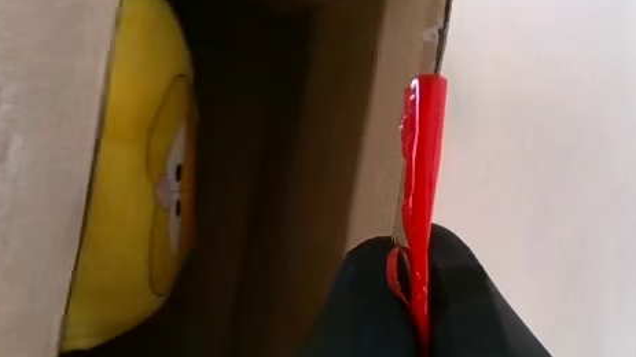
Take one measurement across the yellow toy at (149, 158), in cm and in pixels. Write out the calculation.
Physical size ≈ 7.2 cm
Edges: (120, 332), (174, 17)
Size in the image = √((174 − 120)² + (332 − 17)²) = 320 px
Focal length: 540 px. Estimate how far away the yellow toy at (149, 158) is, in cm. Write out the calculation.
Distance = focal length × physical size ÷ size in the image = 540 × 7.2 ÷ 320 = 12.2 cm
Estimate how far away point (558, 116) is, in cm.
19.9
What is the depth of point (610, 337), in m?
0.192
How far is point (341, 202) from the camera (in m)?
0.134
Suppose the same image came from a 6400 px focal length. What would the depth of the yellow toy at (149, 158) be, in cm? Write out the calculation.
Distance = focal length × physical size ÷ size in the image = 6400 × 7.2 ÷ 320 = 144.0 cm
